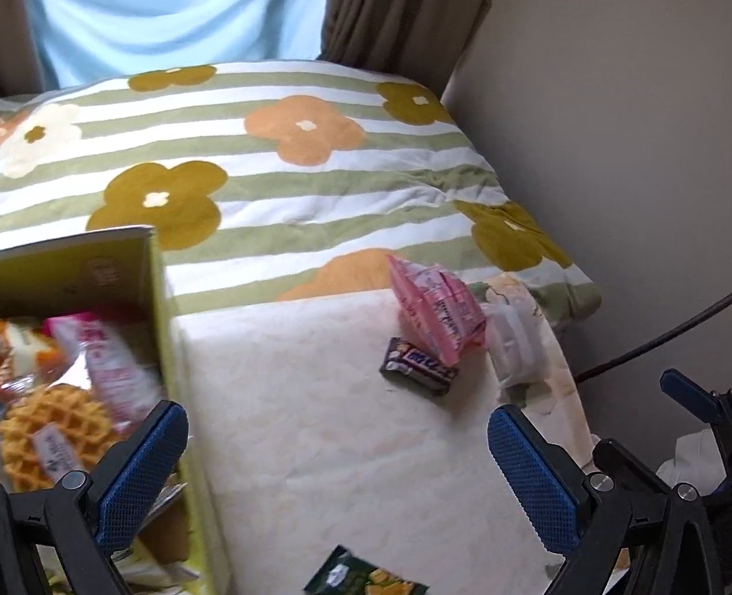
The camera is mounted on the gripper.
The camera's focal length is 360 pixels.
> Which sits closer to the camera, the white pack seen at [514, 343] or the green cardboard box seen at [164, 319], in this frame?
green cardboard box
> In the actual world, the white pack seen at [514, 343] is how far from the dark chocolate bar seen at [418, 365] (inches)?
4.4
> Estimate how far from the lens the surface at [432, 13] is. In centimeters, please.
95.2
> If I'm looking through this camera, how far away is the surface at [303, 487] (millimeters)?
260
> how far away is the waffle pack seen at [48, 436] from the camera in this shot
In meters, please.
0.127
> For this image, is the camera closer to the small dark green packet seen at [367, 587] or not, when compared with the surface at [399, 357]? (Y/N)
Y
